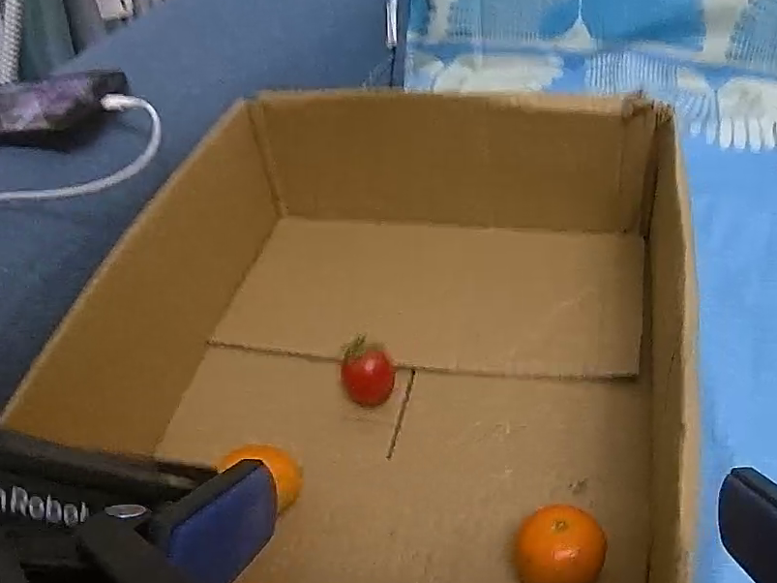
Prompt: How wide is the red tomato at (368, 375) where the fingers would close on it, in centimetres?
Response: About 3.2cm.

